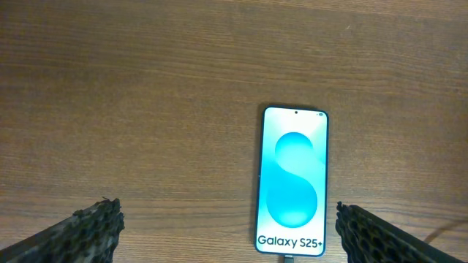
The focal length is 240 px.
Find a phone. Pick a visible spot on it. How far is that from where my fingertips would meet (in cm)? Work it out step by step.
Where the fingertips would meet: at (232, 215), depth ≈ 9.5 cm
Phone: at (291, 204), depth ≈ 25.6 cm
Forward = object depth - fingertip depth = 25.6 - 9.5 = 16.1 cm
Right of the fingertips ≈ 6.3 cm
Down from the fingertips ≈ 4.5 cm
Total distance = √(forward² + right² + down²) = √(16.1² + 6.3² + 4.5²) = 17.9 cm
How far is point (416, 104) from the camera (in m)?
0.293
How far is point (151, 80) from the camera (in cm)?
27.7
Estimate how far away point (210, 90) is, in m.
0.280
